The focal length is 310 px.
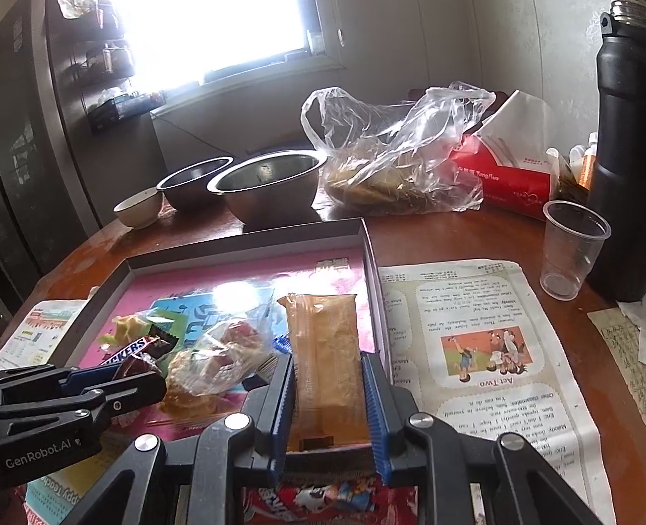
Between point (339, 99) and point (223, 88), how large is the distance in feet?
3.622

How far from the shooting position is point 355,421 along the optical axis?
0.100 meters

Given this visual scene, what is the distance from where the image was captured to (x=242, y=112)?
1.221 meters

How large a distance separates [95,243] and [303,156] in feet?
1.665

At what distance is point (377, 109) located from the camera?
35.8cm

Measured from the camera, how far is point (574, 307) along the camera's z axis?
200 millimetres

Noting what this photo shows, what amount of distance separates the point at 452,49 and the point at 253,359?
1.460 metres

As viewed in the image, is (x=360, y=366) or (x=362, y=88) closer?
(x=360, y=366)

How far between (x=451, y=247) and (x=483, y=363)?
0.154m

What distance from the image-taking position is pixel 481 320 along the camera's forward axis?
0.694ft

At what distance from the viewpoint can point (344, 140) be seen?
1.294 ft

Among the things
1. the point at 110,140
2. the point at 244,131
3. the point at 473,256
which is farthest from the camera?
the point at 244,131

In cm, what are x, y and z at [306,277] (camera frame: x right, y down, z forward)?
(-1.5, 1.4, 28.4)

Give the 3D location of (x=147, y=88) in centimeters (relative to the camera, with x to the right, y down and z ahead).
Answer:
(-74.6, -75.5, 98.6)

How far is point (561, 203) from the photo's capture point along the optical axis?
0.690ft

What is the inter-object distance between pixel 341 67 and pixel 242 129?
0.515 meters

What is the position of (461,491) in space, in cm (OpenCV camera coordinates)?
(3.0, 4.8, 4.6)

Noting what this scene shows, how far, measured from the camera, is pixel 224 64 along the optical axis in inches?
45.97

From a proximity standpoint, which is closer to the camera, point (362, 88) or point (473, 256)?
point (473, 256)

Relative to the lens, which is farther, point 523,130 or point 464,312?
point 523,130

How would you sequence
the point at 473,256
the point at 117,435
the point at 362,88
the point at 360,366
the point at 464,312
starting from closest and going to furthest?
1. the point at 360,366
2. the point at 117,435
3. the point at 464,312
4. the point at 473,256
5. the point at 362,88

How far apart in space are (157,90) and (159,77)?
21.7cm

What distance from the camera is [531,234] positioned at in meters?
0.302
